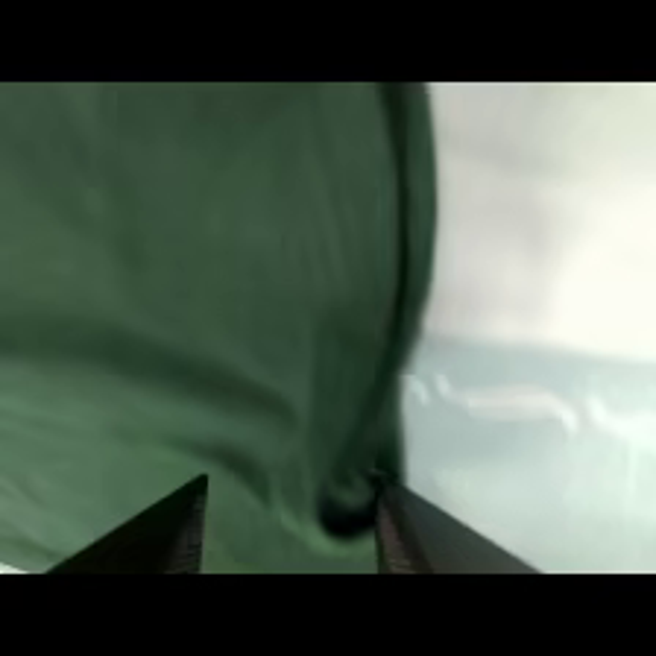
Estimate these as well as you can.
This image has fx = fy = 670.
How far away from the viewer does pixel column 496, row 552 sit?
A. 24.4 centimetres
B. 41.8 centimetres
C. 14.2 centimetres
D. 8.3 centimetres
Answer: C
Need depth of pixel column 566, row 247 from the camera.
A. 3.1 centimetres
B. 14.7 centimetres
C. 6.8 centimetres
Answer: B
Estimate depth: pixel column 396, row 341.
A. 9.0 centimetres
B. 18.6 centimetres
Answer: B
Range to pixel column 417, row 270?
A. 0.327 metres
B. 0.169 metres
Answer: B
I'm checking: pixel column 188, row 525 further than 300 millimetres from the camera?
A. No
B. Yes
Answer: A
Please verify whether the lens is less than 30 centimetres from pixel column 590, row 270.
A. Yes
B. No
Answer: A
